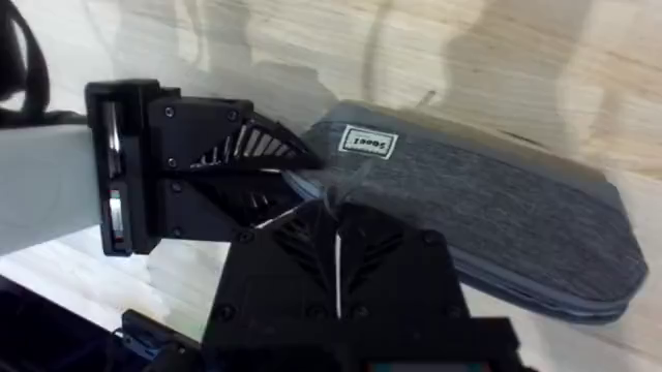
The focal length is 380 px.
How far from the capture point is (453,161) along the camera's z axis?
0.792 feet

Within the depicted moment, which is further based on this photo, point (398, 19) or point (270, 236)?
point (398, 19)

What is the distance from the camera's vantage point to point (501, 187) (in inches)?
9.11

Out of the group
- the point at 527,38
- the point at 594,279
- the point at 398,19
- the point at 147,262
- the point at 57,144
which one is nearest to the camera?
the point at 57,144

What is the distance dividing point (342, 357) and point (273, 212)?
0.160m

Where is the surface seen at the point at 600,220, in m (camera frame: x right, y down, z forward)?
(0.159, 0.024, 0.226)

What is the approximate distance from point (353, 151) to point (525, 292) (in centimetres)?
13.1

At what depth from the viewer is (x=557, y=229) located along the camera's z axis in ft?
0.723

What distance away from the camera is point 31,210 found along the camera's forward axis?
176 millimetres

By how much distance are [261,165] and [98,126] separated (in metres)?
0.090

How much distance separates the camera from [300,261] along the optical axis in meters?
0.135

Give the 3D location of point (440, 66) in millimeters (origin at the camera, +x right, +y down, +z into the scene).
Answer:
(73, -80, 264)

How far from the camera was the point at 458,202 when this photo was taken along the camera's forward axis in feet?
0.735

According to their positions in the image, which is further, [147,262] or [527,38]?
[147,262]

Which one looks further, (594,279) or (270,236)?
(594,279)

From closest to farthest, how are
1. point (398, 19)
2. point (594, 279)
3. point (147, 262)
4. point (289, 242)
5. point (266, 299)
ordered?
point (266, 299) < point (289, 242) < point (594, 279) < point (398, 19) < point (147, 262)

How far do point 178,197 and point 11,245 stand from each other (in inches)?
3.11

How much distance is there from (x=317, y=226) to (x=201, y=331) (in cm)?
39.4

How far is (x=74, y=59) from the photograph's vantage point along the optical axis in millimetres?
373

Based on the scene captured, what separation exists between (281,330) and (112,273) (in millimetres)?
482

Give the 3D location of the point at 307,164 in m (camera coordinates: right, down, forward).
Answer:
(-0.018, -0.010, 0.246)

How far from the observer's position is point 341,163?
0.247 meters

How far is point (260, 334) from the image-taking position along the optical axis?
10.0 centimetres
